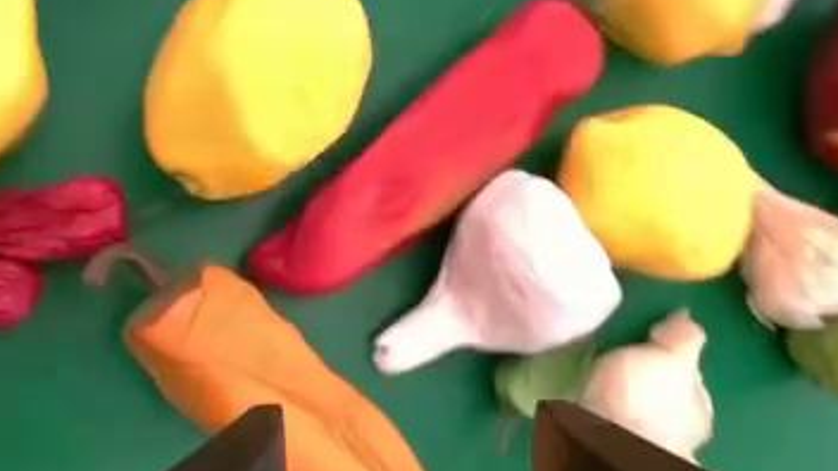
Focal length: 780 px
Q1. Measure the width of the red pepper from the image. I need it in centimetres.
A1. 3.1

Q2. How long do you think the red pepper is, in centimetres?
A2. 12.5

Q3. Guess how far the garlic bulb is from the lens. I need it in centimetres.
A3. 22.8

